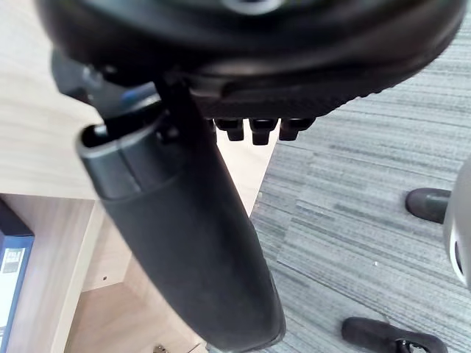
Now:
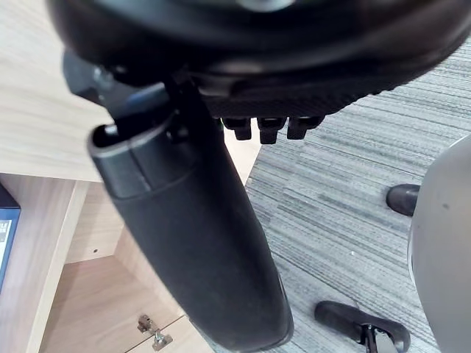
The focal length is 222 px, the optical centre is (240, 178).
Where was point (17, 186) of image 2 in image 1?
[30, 212]
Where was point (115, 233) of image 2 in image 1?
[124, 259]
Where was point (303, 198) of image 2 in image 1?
[317, 209]
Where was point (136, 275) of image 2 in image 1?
[148, 302]
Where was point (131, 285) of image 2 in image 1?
[143, 313]
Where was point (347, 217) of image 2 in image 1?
[366, 225]
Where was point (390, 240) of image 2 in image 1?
[414, 247]
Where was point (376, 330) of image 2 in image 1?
[411, 345]
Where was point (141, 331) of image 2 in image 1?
out of view
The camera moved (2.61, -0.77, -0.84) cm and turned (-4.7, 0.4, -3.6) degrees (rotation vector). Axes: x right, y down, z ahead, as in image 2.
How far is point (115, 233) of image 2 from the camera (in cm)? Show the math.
Same point in image 1: (124, 259)
Lens distortion: small
With the camera's turn undone = (124, 259) rotated by (4.7, -0.4, 3.6) degrees = (121, 232)
Parallax in x = 121 - 115 = 6 px, too small to triangulate
Depth by eye ≈ 78.3 cm
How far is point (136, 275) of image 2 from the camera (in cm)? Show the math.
Same point in image 1: (148, 302)
Lens distortion: small
With the camera's turn undone = (148, 302) rotated by (4.7, -0.4, 3.6) degrees = (143, 274)
Parallax in x = 143 - 136 = 7 px, too small to triangulate
Depth by eye ≈ 74.4 cm
